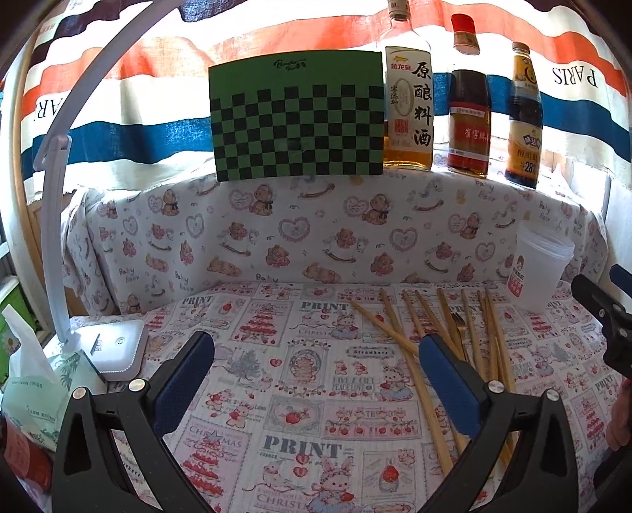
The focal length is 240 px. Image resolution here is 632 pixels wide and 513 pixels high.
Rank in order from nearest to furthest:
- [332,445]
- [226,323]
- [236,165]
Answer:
1. [332,445]
2. [236,165]
3. [226,323]

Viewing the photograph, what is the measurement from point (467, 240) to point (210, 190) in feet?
1.08

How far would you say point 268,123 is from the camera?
0.661 ft

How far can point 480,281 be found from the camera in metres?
0.30

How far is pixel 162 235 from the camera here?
0.29 metres

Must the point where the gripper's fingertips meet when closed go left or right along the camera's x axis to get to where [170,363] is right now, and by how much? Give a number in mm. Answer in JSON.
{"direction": "left", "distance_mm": 55}

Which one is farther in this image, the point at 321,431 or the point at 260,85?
the point at 260,85

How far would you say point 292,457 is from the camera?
0.12 m

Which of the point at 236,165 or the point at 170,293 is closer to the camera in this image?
the point at 236,165

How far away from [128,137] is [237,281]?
27.1cm

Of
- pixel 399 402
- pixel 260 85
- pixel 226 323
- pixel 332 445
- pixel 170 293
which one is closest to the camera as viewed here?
pixel 332 445

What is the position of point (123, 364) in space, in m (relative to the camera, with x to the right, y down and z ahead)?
(-0.186, 0.099, 0.167)

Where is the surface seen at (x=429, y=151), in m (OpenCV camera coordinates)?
(0.141, -0.137, 0.251)

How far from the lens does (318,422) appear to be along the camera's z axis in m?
0.15

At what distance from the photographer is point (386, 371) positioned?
0.19 metres

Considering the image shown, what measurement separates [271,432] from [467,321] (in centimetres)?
23.0

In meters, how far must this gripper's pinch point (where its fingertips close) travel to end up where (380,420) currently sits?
0.10

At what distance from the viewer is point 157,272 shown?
325 millimetres

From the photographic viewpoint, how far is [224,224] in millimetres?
278

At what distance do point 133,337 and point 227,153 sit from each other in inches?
8.74

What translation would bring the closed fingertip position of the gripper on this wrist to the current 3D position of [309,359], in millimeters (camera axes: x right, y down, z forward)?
(-4, 51, 75)

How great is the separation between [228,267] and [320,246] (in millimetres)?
126

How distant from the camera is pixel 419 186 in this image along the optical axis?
0.804 feet

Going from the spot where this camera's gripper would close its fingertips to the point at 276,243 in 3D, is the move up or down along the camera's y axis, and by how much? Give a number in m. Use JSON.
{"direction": "up", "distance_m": 0.059}

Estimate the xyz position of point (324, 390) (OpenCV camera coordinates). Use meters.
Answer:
(0.008, 0.101, 0.175)

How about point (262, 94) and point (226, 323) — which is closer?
point (262, 94)

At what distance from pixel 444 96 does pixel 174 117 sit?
0.36 meters
